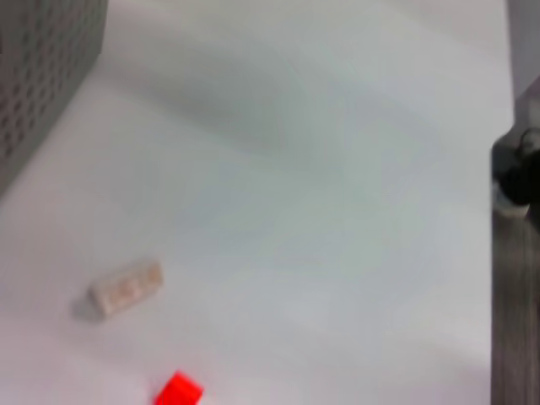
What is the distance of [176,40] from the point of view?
0.371 meters

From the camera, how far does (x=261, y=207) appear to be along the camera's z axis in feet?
1.007

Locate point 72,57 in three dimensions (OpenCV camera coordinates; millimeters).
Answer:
(-98, -76, 266)

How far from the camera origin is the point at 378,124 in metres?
0.391

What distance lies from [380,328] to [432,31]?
336 mm

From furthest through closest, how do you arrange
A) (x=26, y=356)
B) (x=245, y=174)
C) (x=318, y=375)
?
(x=245, y=174), (x=318, y=375), (x=26, y=356)

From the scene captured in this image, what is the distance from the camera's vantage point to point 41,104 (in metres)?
0.248

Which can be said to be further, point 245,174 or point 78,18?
point 245,174

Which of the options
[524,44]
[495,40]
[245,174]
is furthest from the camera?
[524,44]

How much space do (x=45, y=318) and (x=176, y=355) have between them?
0.200 ft

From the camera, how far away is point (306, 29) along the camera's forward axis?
434mm

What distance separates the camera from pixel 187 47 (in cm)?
37.0

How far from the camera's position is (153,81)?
1.111 feet

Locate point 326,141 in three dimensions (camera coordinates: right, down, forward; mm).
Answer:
(43, -45, 360)

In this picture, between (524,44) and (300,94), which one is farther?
(524,44)

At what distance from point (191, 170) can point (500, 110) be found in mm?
301

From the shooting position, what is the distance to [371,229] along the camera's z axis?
1.070 feet

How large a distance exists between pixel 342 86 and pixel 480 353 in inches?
8.52

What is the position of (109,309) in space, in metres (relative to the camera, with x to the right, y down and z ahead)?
(-0.071, 0.047, 0.235)

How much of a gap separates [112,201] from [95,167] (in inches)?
0.94

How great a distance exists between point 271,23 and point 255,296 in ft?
0.815

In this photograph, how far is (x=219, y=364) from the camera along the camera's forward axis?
245 millimetres

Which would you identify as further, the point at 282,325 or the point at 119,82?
the point at 119,82
